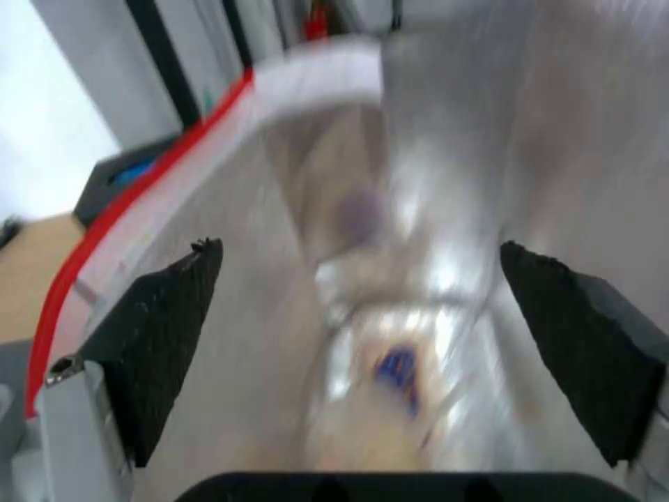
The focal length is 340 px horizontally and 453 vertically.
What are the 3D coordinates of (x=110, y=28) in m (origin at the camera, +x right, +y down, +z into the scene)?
(-0.473, -0.352, 0.707)

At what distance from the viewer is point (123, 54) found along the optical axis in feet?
2.43

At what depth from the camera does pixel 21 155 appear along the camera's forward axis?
0.69m

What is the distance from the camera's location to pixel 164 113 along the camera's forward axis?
876mm

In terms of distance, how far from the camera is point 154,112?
2.744 ft

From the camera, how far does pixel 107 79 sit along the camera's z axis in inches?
27.41

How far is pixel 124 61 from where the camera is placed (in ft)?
2.44

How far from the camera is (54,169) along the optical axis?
716 mm

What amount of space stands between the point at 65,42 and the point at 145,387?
748mm

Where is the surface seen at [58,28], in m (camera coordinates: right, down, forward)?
(-0.487, -0.294, 0.593)

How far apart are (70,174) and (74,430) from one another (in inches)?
33.66

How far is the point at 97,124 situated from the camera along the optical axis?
2.197ft

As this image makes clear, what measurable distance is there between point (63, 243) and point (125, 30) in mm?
381

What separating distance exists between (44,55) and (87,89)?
69 mm

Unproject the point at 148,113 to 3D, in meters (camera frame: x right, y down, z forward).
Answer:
(-0.452, -0.251, 0.815)

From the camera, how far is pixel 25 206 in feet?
2.52
